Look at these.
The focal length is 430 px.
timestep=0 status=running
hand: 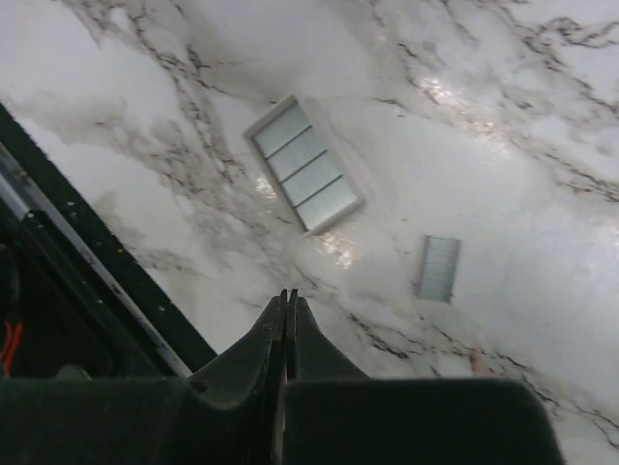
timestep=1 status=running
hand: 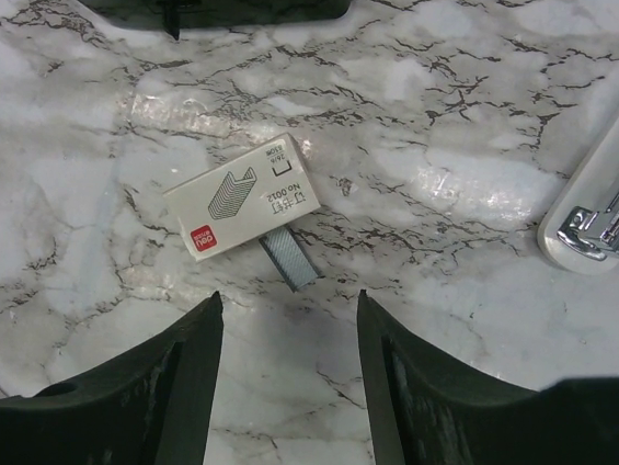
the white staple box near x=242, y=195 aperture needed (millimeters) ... 29
